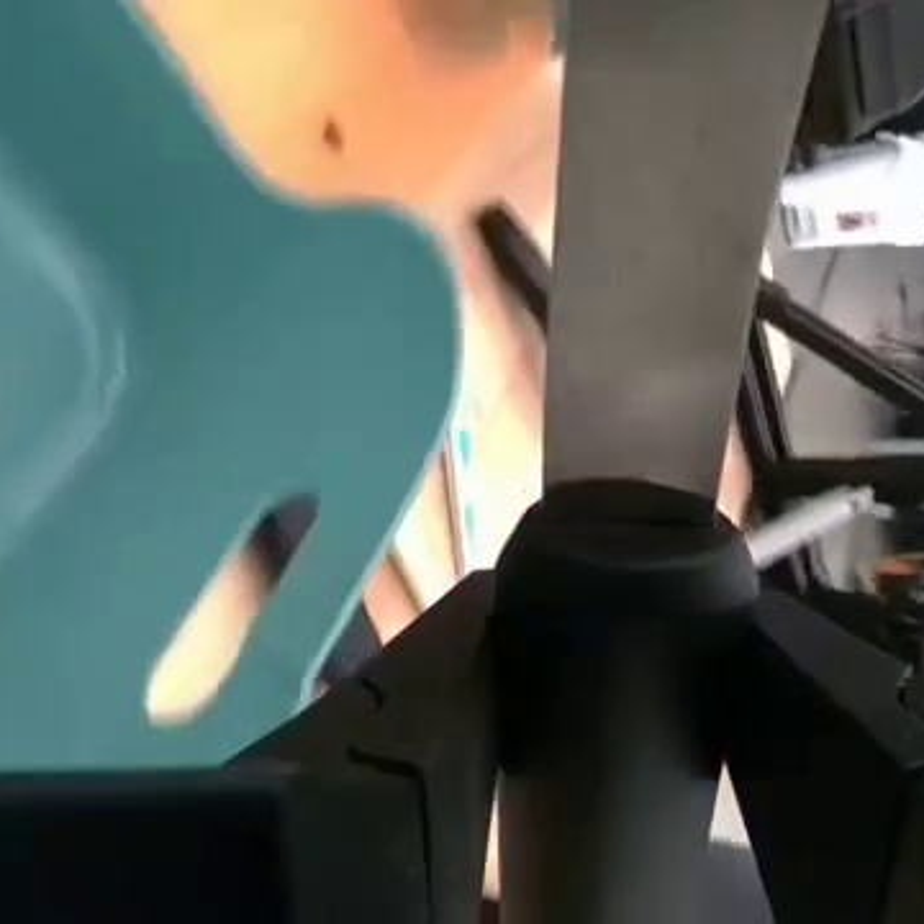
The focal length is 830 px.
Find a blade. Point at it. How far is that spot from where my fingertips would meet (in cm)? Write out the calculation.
Where the fingertips would meet: pixel (610, 614), depth ≈ 11.0 cm
Blade: pixel (689, 68), depth ≈ 7.1 cm
Ahead = object depth - fingertip depth = 7.1 - 11.0 = -3.9 cm
Right of the fingertips ≈ 0.3 cm
Down from the fingertips ≈ -5.3 cm
Distance = √(ahead² + right² + down²) = √((-3.9)² + 0.3² + (-5.3)²) = 6.6 cm
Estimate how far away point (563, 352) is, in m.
0.085
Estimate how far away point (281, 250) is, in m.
0.219
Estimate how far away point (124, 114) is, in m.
0.200
